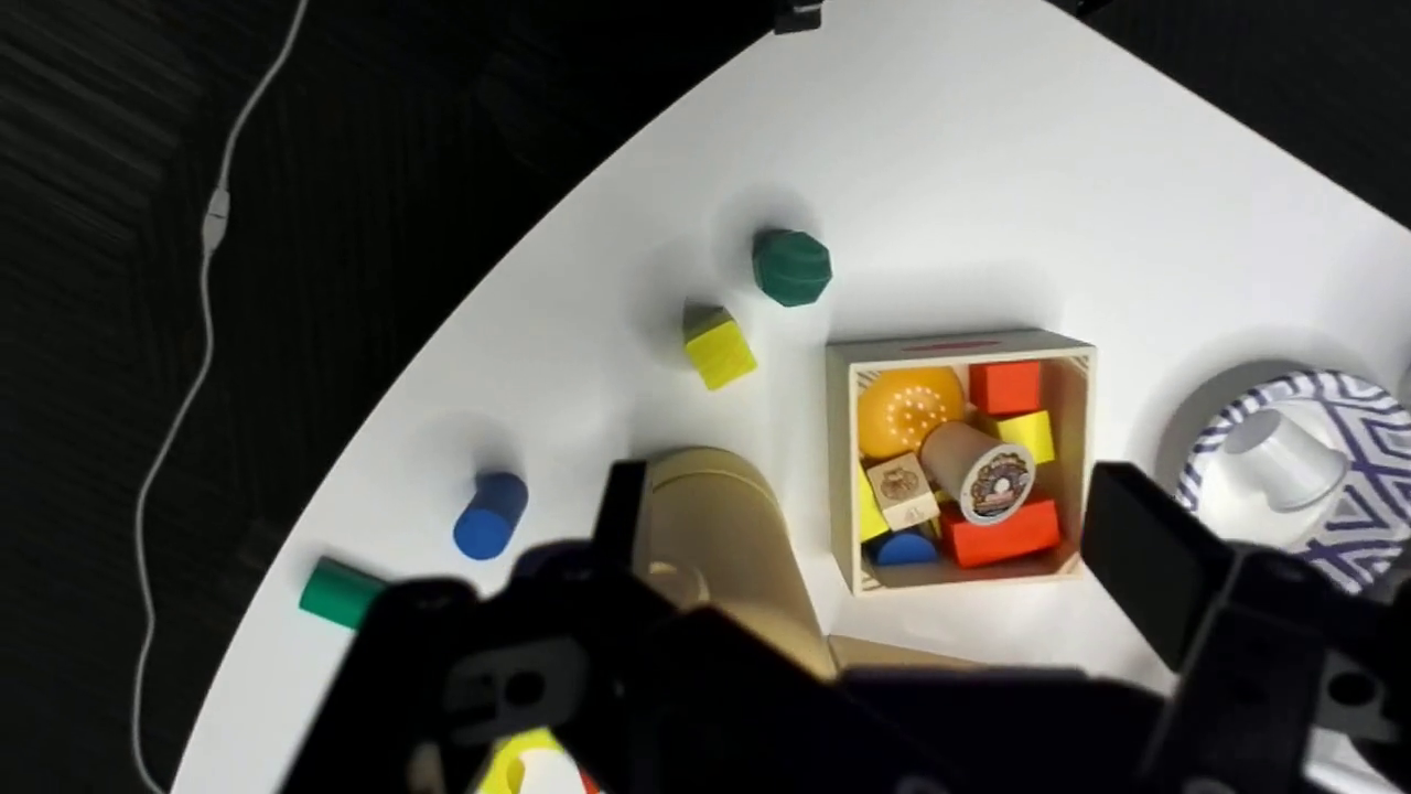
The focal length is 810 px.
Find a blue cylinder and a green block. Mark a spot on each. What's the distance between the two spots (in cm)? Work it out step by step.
Blue cylinder: at (491, 515), depth ≈ 42.5 cm
Green block: at (793, 268), depth ≈ 42.1 cm
Offset in the image plane ≈ 20.4 cm
Depth offset = 42.5 - 42.1 = 0.4 cm
Total distance = √(offset in the image plane² + depth offset²) = √(20.4² + 0.4²) = 20.4 cm
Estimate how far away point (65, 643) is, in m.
1.294
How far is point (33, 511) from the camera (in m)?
1.238
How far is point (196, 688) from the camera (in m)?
1.333
